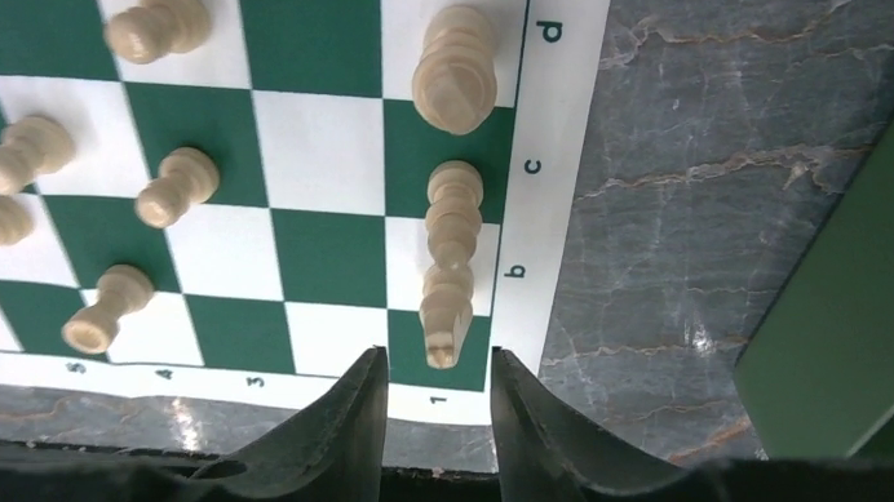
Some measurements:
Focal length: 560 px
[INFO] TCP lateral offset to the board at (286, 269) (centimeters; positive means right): -5
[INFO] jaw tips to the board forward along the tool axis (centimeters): 5
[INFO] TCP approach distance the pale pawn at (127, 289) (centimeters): 4
